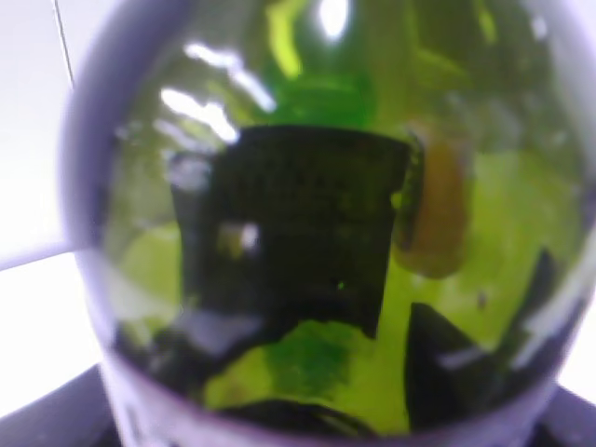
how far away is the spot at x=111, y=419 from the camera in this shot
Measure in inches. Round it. 3 inches
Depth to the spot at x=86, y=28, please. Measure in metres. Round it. 0.33 metres
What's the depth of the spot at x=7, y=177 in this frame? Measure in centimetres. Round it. 34 centimetres
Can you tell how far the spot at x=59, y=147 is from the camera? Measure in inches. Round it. 14 inches
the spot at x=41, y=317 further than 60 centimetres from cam No
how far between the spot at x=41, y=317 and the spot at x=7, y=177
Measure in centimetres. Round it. 11 centimetres
